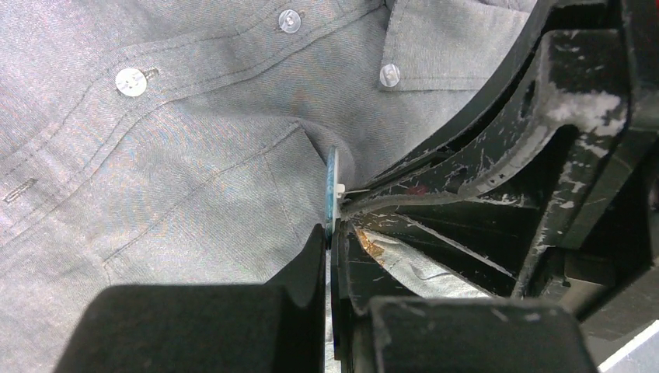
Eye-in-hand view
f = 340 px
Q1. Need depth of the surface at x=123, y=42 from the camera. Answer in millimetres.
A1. The surface at x=123, y=42 sits about 150 mm away.

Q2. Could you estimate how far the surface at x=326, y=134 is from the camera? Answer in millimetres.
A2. 174 mm from the camera.

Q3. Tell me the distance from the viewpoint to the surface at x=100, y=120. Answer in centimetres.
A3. That's 14.8 cm.

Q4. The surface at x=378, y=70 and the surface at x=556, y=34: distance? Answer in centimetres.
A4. About 13.1 cm apart.

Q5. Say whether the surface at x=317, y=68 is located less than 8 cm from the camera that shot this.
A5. nope

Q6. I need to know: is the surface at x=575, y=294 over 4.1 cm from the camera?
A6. yep

